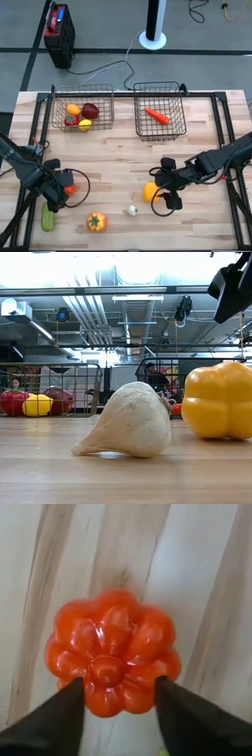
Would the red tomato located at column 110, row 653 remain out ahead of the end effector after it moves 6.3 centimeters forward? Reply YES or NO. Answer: NO
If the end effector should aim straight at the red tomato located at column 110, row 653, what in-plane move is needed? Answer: left by 0.3 centimeters, up by 0.5 centimeters
